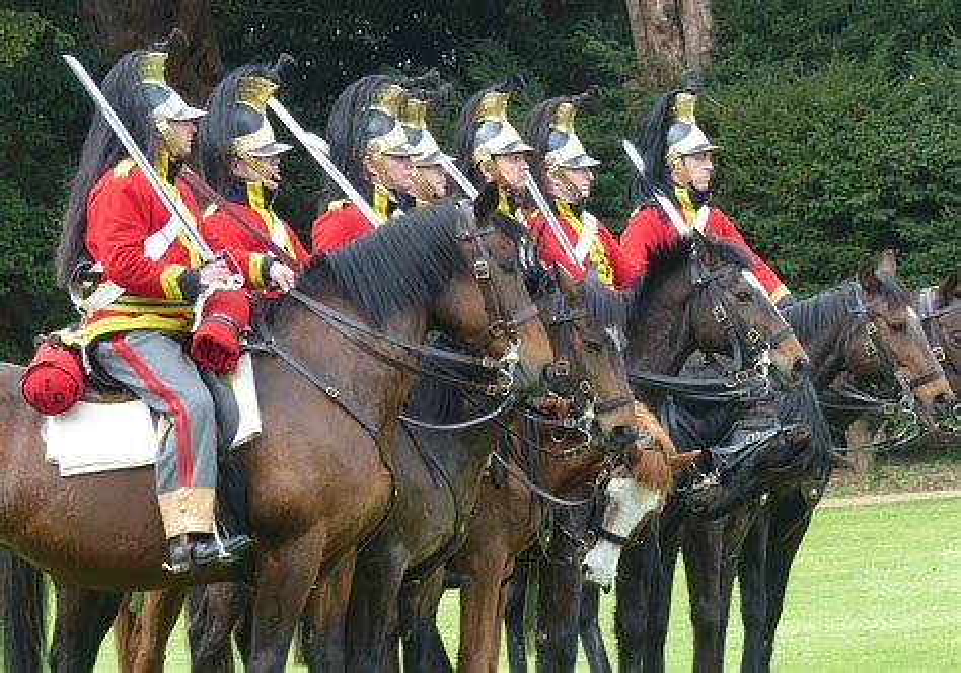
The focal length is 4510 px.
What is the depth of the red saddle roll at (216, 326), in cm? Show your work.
Opposite edges: (242, 288), (214, 371)
Actual span ≈ 33.7 cm
Apparent span = sqrt((242 - 214)^2 + (371 - 288)^2) = 88 px
Depth = focal length * actual span / apparent span = 4510 * 33.7 / 88 = 1727.1 cm
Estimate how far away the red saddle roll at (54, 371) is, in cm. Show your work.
Opposite edges: (51, 337), (51, 414)
Actual span ≈ 29.1 cm
Apparent span = 414 - 337 = 77 px
Depth = focal length * actual span / apparent span = 4510 * 29.1 / 77 = 1704.4 cm
